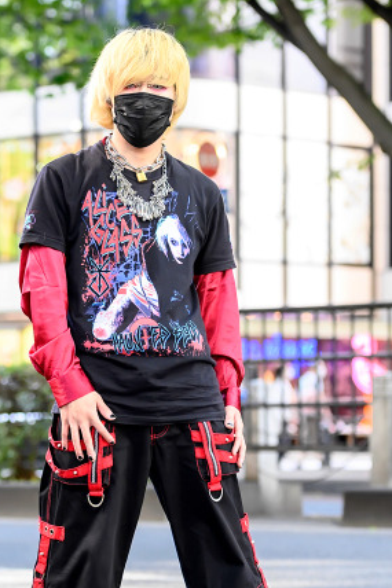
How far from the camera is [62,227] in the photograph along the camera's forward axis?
421 centimetres

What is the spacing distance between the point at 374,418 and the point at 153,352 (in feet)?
31.5

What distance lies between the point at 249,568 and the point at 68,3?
14.3m

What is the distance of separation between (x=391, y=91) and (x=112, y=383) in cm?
3623

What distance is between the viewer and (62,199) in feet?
13.9

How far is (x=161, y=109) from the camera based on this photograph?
4.25 metres

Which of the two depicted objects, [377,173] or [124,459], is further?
[377,173]

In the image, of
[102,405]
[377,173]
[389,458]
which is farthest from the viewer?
[377,173]

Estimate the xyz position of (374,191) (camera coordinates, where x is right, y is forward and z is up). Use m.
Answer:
(4.17, 39.73, 2.39)

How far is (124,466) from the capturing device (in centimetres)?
412

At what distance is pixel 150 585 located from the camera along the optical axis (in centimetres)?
894

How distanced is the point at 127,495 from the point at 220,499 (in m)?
0.23

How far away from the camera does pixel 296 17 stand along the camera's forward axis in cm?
1519

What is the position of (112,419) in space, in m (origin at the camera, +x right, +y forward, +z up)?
(-0.20, 4.06, -0.30)

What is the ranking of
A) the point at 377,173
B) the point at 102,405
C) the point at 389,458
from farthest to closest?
the point at 377,173 > the point at 389,458 > the point at 102,405

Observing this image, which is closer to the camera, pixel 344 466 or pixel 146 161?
pixel 146 161

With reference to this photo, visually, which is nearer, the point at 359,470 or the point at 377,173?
the point at 359,470

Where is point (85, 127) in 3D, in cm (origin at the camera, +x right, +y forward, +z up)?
(-241, 3713, 366)

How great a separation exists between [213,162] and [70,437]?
16870 millimetres

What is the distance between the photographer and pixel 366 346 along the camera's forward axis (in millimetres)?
14395

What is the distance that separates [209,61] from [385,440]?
24.5 metres

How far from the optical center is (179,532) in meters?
4.19

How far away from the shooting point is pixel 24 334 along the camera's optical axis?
39.0 m
